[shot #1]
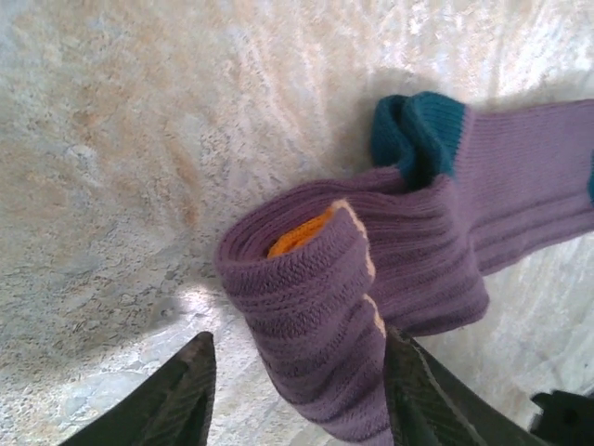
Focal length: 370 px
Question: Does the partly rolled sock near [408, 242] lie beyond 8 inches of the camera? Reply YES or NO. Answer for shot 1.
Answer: NO

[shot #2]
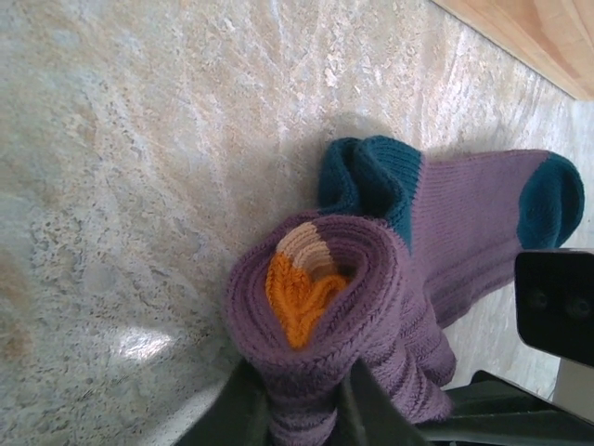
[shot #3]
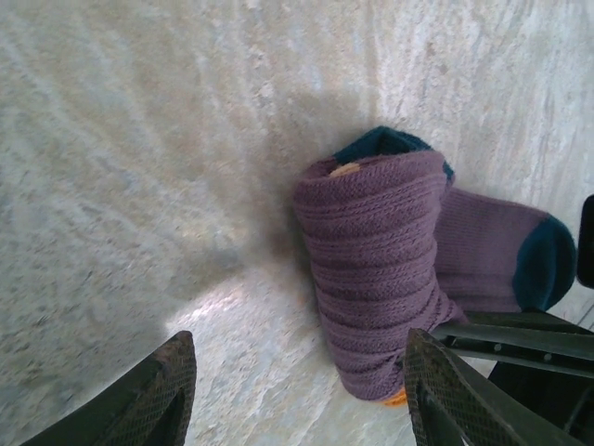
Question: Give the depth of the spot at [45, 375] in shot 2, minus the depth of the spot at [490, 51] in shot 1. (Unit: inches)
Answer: -3.1 inches

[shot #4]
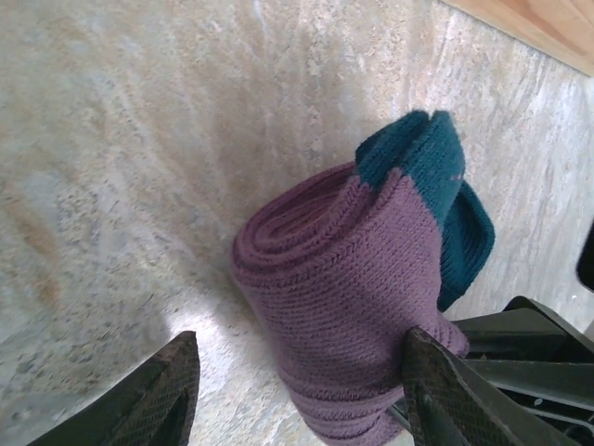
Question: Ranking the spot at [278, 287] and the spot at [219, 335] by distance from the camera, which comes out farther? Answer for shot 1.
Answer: The spot at [219, 335]

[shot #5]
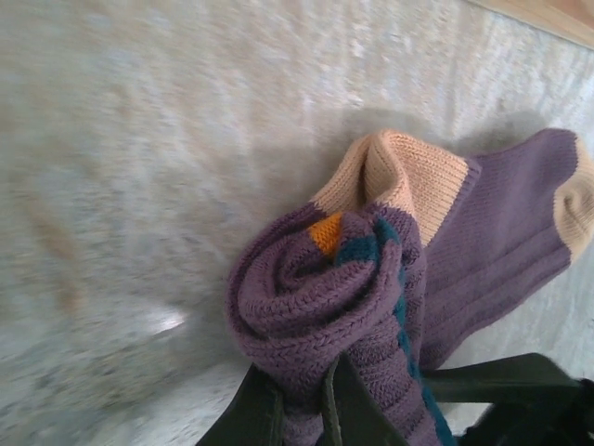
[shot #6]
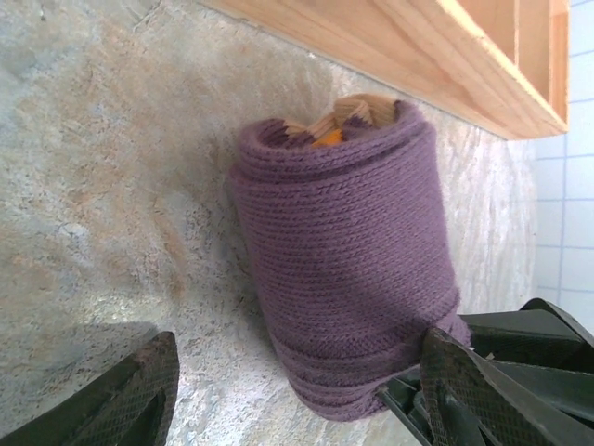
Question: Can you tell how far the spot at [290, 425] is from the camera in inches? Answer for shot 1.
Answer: 5.7 inches

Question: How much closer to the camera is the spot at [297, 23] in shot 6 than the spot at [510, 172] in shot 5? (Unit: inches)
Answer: 1.1 inches

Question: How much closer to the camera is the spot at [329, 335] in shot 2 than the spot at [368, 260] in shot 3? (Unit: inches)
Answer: 1.4 inches

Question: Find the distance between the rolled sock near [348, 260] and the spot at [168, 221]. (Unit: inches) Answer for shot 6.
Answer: 1.9 inches

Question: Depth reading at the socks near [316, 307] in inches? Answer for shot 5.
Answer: 3.0 inches

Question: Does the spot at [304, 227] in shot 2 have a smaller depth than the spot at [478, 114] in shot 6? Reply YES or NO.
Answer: YES

